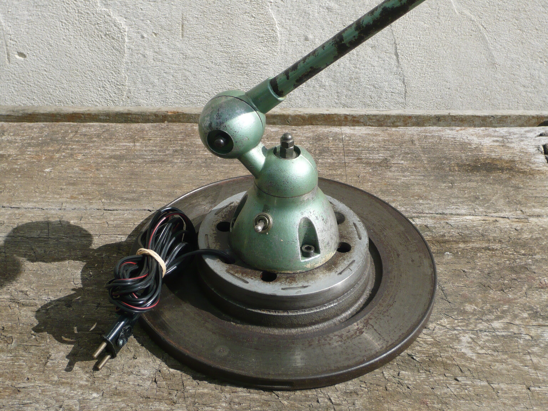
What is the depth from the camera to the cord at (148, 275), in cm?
107.9
